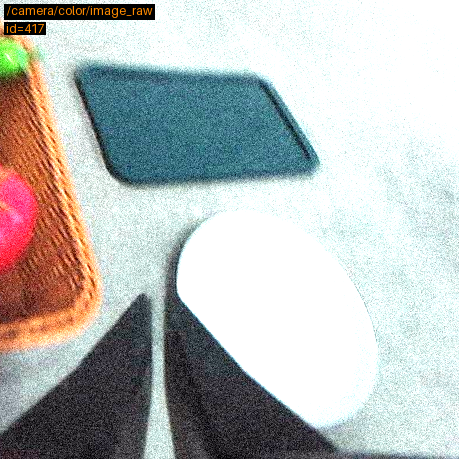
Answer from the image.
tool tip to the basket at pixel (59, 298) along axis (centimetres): 19
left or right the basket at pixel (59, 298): left
